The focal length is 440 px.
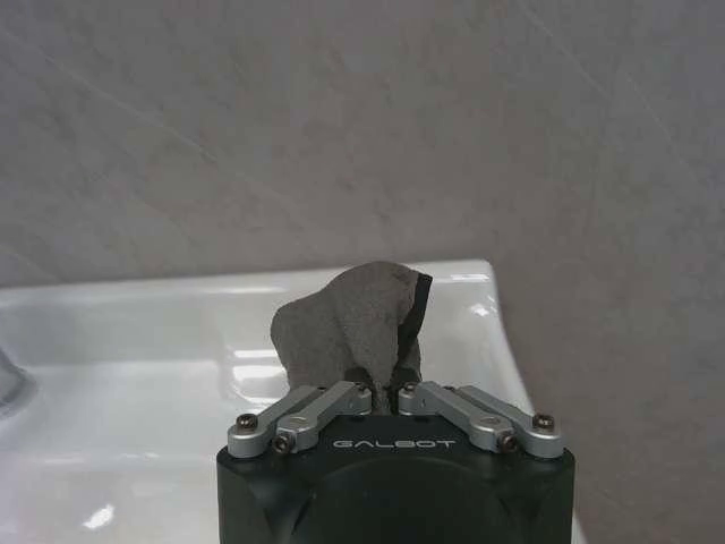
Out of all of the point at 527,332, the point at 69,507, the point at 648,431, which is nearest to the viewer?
the point at 69,507

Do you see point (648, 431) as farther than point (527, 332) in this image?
Yes

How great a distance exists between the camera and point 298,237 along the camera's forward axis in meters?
0.34

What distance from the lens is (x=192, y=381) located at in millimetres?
360

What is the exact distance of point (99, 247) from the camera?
0.35 metres

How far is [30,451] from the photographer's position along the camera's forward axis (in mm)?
325

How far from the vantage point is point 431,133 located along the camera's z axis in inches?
11.83

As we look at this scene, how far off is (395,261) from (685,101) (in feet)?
0.74

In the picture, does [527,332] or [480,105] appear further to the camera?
[527,332]

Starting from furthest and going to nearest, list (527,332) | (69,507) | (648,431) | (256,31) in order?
1. (648,431)
2. (527,332)
3. (69,507)
4. (256,31)

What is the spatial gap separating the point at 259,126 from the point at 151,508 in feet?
0.91

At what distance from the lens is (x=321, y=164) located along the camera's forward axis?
31.2cm

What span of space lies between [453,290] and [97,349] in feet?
0.99

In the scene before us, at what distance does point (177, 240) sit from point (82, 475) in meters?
0.18

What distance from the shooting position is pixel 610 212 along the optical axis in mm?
331

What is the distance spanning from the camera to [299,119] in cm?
29.6

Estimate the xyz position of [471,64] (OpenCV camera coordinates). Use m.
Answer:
(0.074, -0.134, 0.278)

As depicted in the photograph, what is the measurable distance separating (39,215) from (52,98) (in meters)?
0.10

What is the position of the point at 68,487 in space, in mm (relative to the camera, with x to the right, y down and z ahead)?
(-205, 153, 310)

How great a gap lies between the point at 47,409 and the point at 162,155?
229mm

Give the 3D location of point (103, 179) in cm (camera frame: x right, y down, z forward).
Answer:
(-18.5, -7.0, 32.1)

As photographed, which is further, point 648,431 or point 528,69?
point 648,431

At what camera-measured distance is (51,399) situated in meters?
0.36
